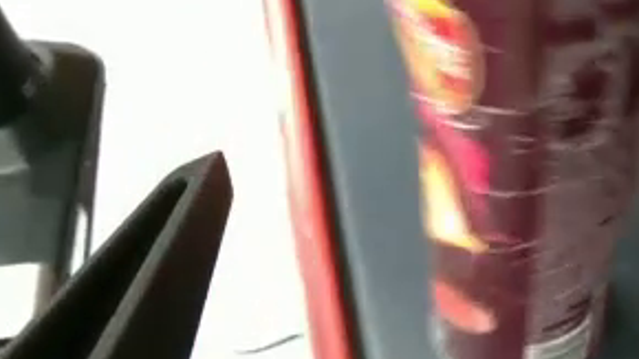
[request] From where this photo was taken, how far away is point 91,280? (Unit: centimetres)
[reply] 10.0cm
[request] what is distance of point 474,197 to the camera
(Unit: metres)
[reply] 0.183m
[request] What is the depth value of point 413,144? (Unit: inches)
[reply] 13.6in
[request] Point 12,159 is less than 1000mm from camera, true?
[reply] yes
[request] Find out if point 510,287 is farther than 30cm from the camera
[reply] no
